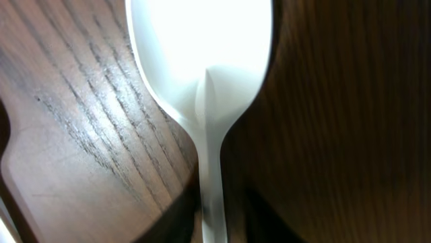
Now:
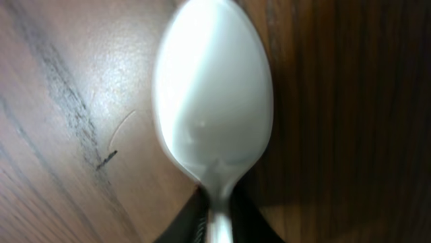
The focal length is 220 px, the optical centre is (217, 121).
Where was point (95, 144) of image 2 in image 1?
out of view
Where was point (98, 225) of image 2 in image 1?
out of view
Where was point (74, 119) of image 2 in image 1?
out of view
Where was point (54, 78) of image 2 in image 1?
out of view
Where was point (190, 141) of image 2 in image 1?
moved
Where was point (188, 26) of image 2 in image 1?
out of view
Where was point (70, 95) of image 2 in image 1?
out of view
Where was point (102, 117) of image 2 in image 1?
out of view
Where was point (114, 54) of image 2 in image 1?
out of view
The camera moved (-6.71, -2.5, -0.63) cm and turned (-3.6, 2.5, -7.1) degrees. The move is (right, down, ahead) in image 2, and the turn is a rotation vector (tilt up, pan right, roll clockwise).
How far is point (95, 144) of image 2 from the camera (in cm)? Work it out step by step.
Match in image 1: out of view, so can't triangulate
Depth by eye ≈ 8.2 cm
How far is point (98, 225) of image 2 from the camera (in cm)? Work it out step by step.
Match in image 1: out of view, so can't triangulate
Depth by eye ≈ 10.4 cm
